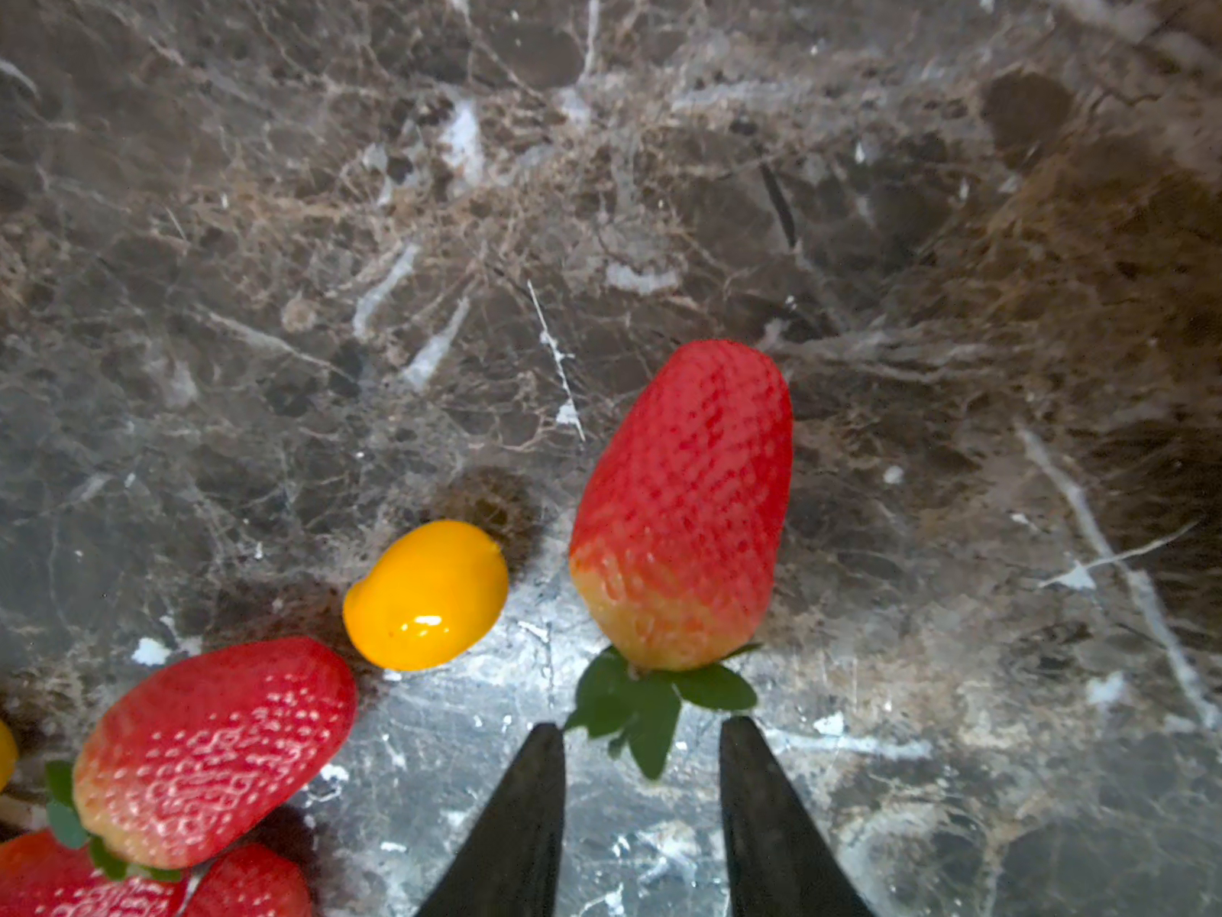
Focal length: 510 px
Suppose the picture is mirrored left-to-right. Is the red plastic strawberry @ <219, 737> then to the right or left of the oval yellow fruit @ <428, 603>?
right
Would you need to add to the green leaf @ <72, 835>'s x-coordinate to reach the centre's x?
yes
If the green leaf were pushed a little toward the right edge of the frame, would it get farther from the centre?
no
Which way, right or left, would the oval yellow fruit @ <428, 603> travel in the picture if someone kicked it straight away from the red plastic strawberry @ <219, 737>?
right
